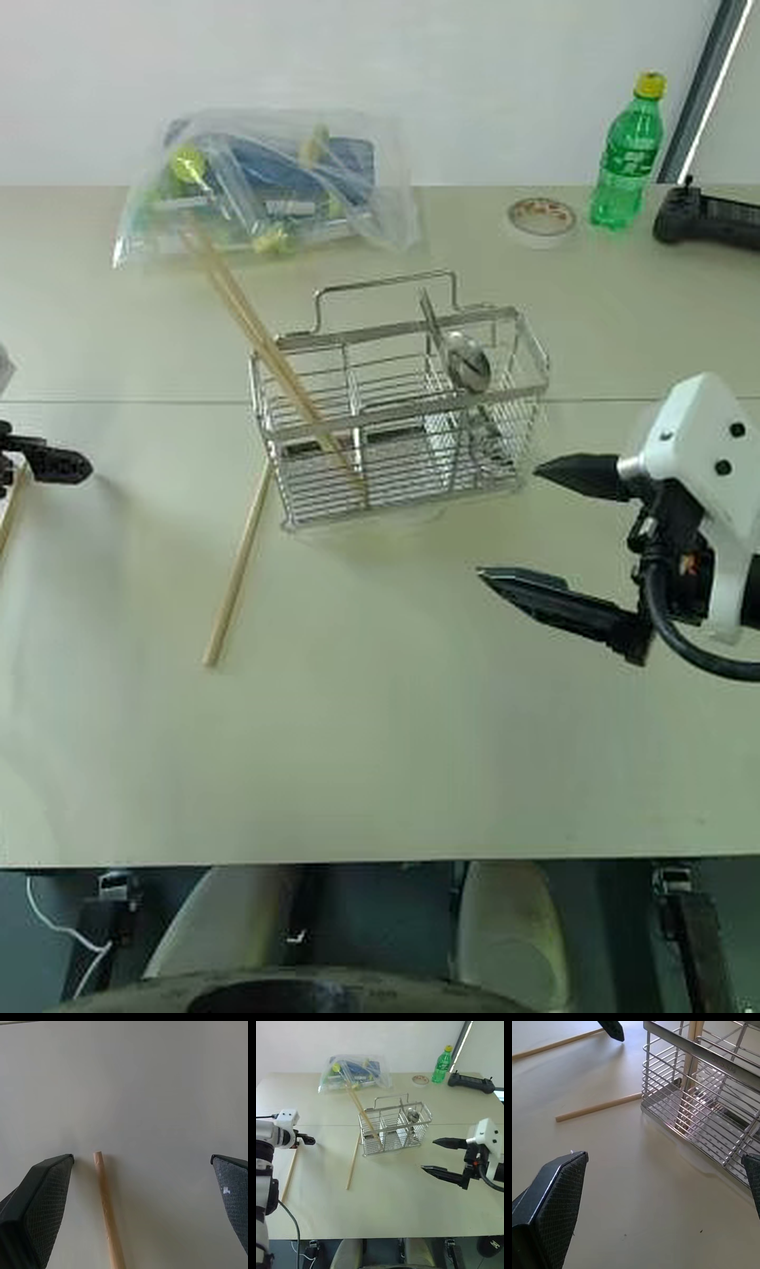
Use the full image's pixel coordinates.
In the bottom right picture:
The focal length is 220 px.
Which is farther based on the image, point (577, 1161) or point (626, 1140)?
point (626, 1140)

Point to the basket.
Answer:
(725, 1094)

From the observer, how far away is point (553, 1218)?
6.5 centimetres

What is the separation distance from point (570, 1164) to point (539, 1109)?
0.30 meters

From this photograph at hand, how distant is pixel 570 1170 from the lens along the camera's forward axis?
0.08 metres

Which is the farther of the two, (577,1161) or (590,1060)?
(590,1060)

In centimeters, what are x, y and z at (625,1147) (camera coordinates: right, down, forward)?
(-1.4, 0.3, 30.6)

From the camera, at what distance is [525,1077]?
1.275 feet

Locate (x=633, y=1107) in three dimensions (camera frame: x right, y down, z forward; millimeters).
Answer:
(-4, -59, 351)

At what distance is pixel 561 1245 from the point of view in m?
0.07

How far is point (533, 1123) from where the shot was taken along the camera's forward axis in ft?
1.07

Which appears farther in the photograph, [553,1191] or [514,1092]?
[514,1092]

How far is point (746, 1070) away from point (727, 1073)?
16 mm

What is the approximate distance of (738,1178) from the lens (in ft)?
0.83

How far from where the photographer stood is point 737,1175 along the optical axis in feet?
0.87

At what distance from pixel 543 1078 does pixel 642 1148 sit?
0.742 ft

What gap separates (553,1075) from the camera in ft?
1.29

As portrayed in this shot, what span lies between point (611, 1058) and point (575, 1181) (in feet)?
1.27
